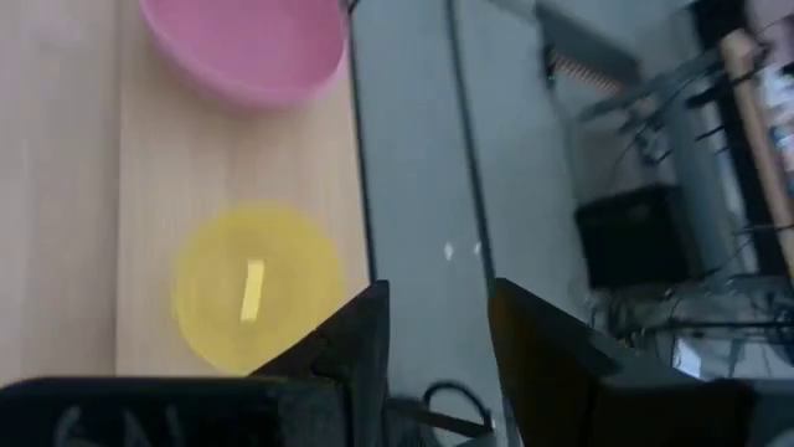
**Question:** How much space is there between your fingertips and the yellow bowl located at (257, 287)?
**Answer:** 23.9 cm

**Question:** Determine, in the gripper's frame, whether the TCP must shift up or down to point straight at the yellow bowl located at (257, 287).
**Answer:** down

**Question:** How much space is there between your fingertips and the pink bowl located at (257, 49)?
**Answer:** 31.8 cm

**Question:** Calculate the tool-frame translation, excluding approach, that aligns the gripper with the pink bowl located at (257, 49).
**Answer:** 13.3 cm to the left, then 7.8 cm up

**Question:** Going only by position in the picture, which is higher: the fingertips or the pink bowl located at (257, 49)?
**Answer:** the pink bowl located at (257, 49)

